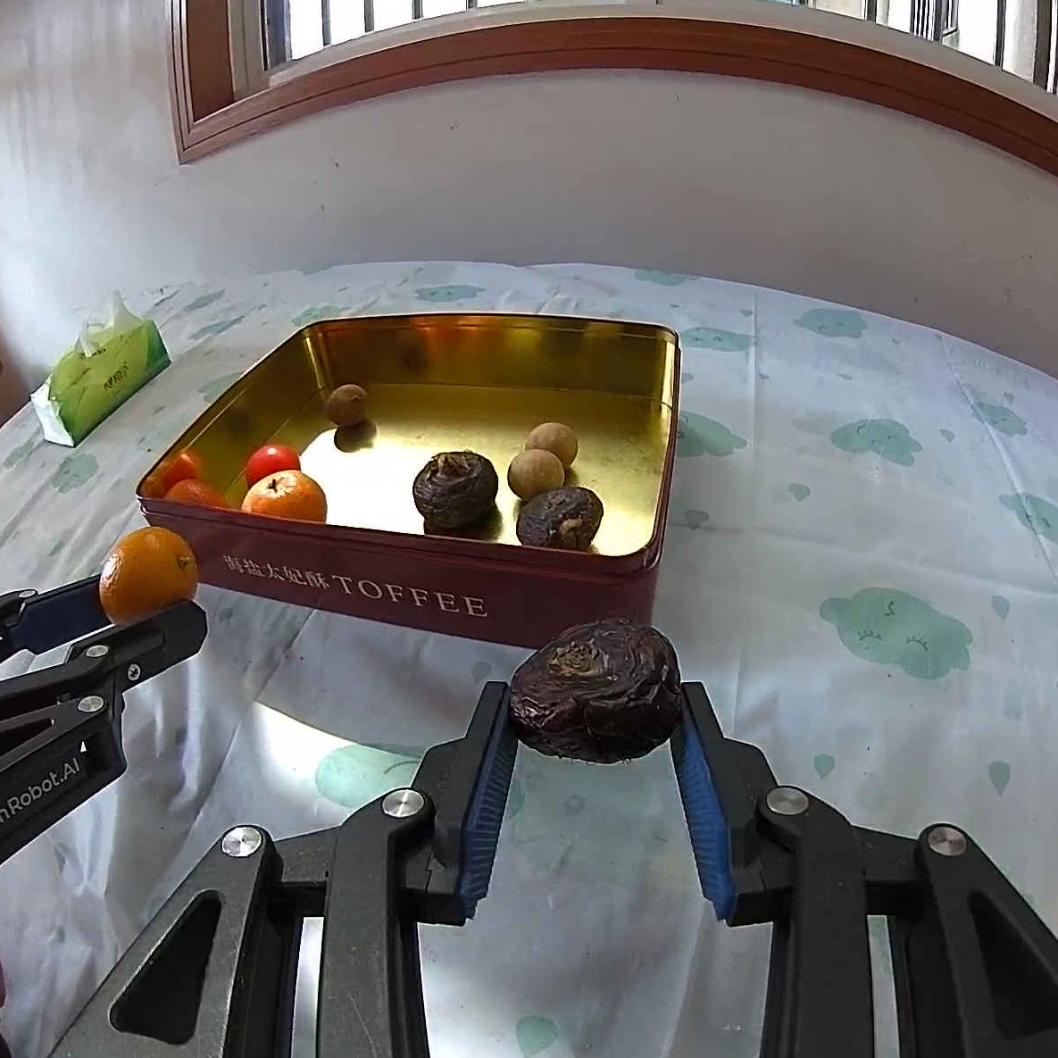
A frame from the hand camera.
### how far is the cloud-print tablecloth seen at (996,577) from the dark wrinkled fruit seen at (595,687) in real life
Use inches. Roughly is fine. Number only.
9

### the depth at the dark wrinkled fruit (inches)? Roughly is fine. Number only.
4

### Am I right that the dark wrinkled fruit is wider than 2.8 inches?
no

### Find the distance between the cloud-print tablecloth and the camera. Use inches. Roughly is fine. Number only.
9

